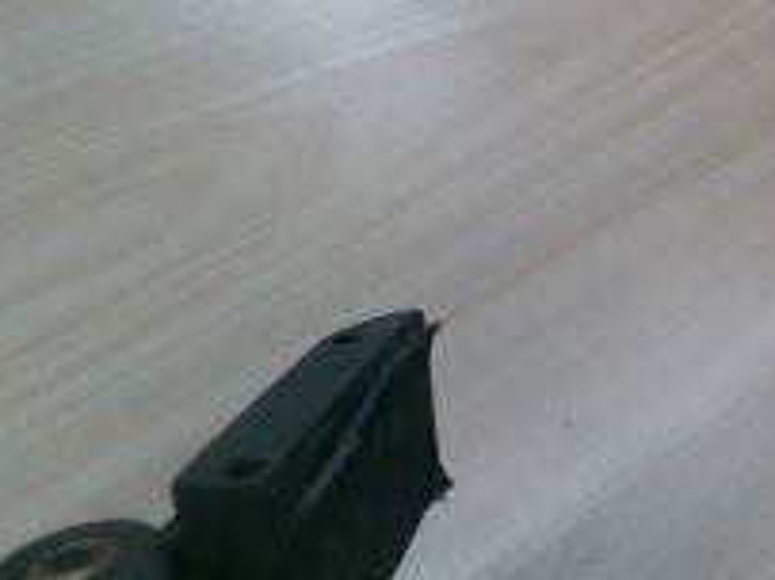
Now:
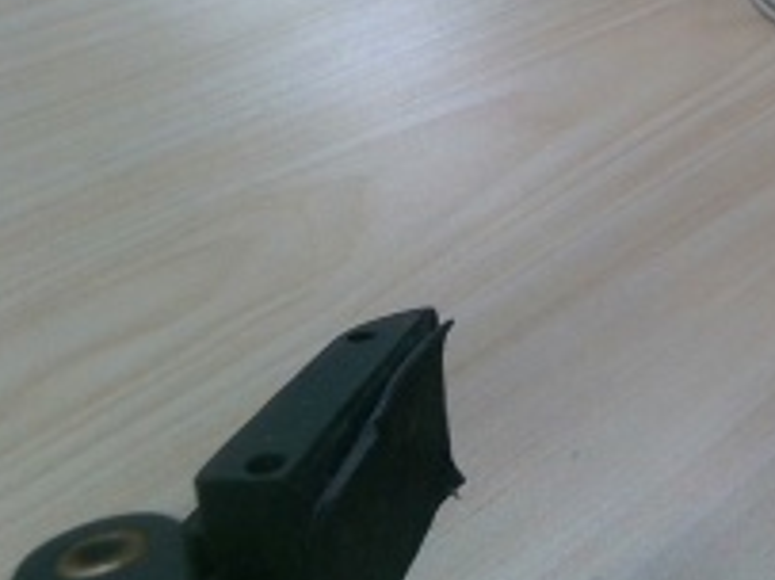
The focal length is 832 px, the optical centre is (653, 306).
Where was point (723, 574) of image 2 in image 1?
[727, 556]
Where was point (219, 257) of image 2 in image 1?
[169, 192]
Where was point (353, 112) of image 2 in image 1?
[320, 35]
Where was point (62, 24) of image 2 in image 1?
out of view
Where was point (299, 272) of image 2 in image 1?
[261, 212]
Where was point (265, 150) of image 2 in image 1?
[221, 74]
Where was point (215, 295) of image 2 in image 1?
[165, 235]
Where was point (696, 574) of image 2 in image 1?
[699, 555]
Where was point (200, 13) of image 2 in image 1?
out of view
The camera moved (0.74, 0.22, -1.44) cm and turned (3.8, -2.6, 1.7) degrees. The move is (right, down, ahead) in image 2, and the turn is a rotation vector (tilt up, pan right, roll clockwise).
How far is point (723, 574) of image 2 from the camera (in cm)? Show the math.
In image 1: (727, 556)
Lens distortion: small
Without the rotation = (727, 556) rotated by (-3.8, 2.6, -1.7) degrees = (776, 616)
Disparity in x = 776 - 723 = 53 px
Pixels from centre = 776 - 653 = 123 px
Depth = (focal length × move right - pixels from centre × move ahead) / disparity = (832 × 0.74 - 123 × (-1.44)) / 53 = (615.68 - (-177.12)) / 53 = 792.8 / 53 = 15.0 cm
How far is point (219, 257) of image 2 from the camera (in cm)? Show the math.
In image 1: (169, 192)
Lens distortion: small
Without the rotation = (169, 192) rotated by (-3.8, 2.6, -1.7) degrees = (219, 263)
Disparity in y = 263 - 257 = 6 px, too small to triangulate
Depth by eye ≈ 18.8 cm
